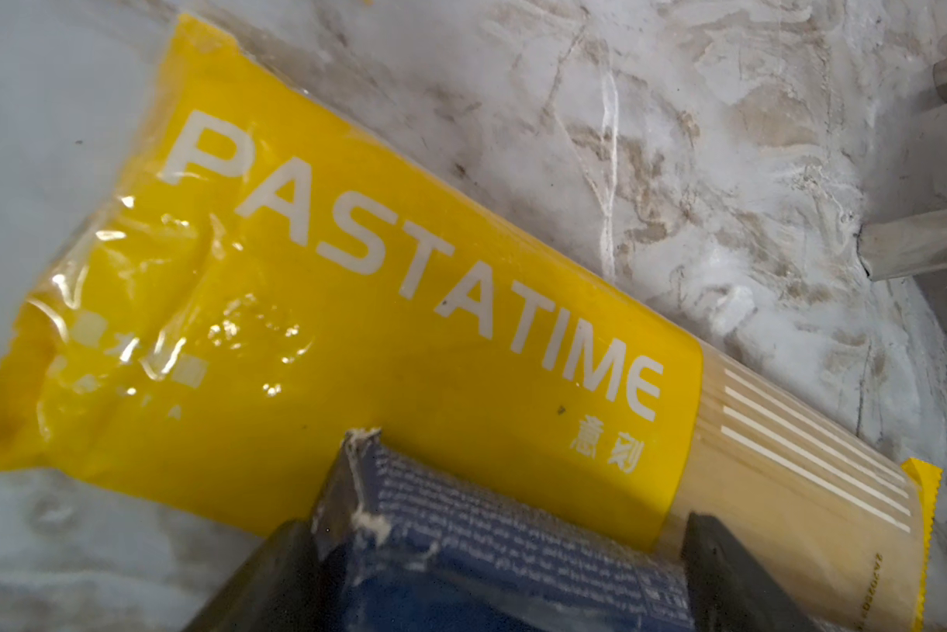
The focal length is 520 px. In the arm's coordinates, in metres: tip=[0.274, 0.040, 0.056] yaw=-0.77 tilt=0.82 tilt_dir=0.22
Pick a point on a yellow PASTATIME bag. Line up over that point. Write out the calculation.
Yellow PASTATIME bag: pixel (336, 290)
Going straight down, the gripper lands at: (502, 559)
Error right in the image ≈ -0.025 m
Error up in the image ≈ 0.046 m
Image right, in the arm's axes = (cos(yaw), sin(yaw)) = (cos(-0.77), sin(-0.77)) = (0.718, -0.696)
Image up, in the arm's axes = (-sin(yaw), cos(yaw)) = (0.696, 0.718)
Move = error right · image right + error up · image up = -0.025 · (0.718, -0.696) + 0.046 · (0.696, 0.718) = (0.014, 0.050) m
Goal = tip + move = (0.274, 0.040) + (0.014, 0.050) = (0.288, 0.090) m
Length of the move = √(0.014² + 0.050²) = 0.052 m
Lined up already (within 0.02 m)? 0.052 ≥ 0.02, so no
